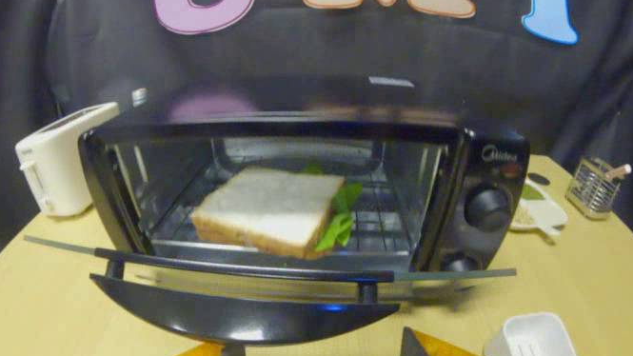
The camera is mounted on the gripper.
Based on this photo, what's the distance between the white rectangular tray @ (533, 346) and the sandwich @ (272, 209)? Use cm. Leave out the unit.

28.4

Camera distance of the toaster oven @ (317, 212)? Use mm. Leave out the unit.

240

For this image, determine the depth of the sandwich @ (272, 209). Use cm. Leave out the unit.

24.5

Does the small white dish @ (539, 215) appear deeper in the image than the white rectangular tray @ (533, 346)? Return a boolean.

true

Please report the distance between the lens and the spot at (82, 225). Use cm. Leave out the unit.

39.2

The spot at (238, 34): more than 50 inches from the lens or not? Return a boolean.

false

